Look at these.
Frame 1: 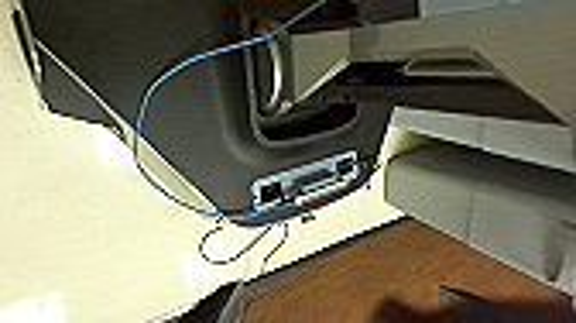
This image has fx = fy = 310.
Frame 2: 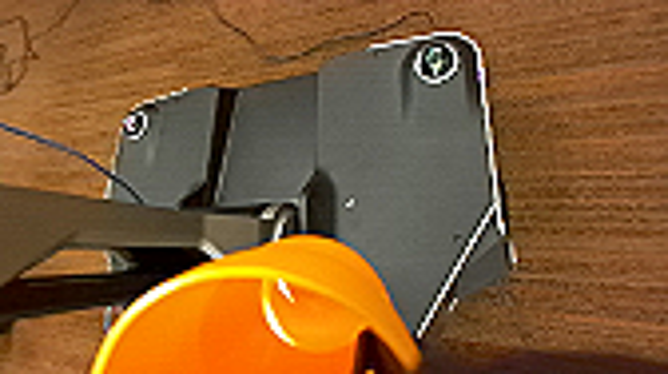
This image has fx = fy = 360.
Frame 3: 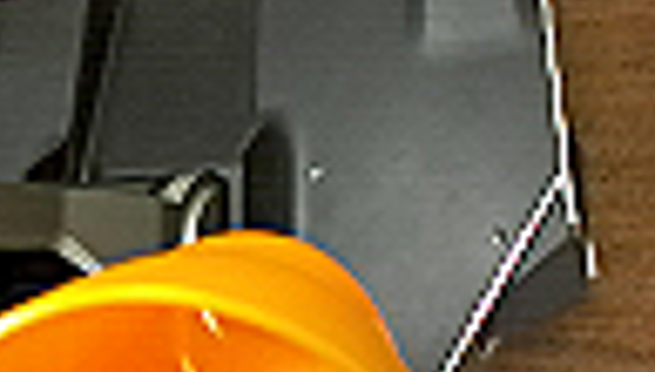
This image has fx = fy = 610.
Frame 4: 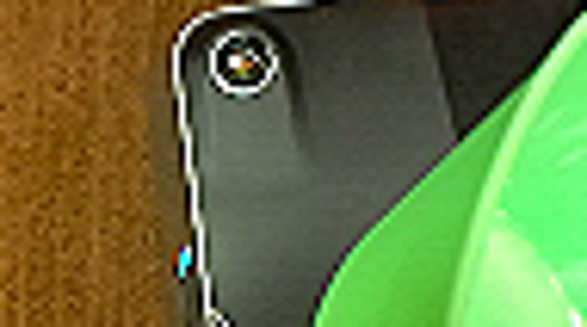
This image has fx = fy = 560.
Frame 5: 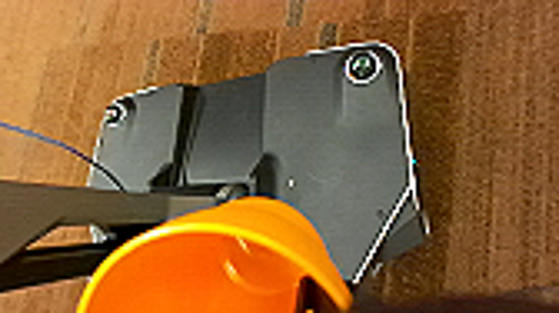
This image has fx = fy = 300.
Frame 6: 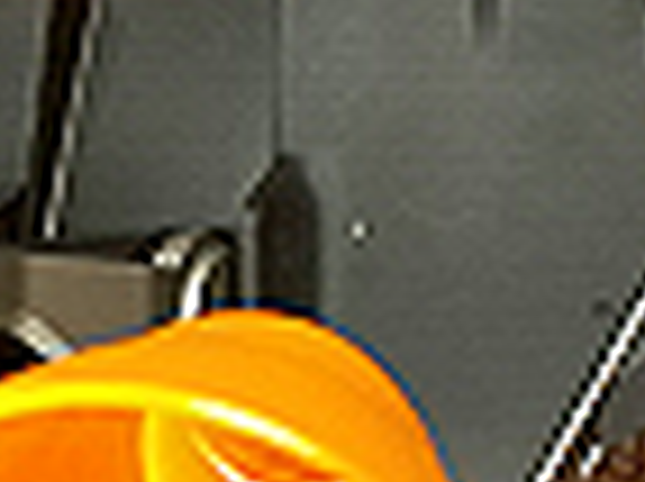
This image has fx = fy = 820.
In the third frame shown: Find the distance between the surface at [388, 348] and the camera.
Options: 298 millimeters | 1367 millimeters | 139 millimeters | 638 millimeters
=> 139 millimeters
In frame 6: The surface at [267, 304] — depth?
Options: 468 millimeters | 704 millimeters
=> 468 millimeters
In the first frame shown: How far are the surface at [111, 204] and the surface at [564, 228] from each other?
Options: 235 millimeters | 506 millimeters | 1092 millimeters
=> 1092 millimeters
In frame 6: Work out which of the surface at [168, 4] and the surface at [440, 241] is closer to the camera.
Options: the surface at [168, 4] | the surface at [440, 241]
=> the surface at [440, 241]
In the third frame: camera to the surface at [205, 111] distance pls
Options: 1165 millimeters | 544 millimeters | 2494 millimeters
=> 544 millimeters
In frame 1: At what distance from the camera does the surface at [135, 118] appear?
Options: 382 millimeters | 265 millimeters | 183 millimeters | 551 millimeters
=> 382 millimeters
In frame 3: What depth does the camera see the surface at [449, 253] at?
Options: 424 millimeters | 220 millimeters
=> 424 millimeters
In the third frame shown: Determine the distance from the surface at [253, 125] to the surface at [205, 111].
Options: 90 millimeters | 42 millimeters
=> 90 millimeters
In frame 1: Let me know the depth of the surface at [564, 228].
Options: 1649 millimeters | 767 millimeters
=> 767 millimeters
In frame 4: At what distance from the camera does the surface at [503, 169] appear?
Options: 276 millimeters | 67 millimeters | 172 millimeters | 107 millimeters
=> 107 millimeters
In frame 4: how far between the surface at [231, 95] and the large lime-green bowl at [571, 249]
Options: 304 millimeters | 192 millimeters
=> 304 millimeters
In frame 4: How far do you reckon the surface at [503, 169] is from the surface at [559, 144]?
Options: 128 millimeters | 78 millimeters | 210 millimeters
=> 78 millimeters
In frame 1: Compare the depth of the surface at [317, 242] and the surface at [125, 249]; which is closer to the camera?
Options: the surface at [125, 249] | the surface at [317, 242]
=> the surface at [125, 249]
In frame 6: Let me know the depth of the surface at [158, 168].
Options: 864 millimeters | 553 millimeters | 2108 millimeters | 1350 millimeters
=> 553 millimeters
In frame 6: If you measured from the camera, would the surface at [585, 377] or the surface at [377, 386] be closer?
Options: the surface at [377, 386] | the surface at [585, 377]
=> the surface at [377, 386]
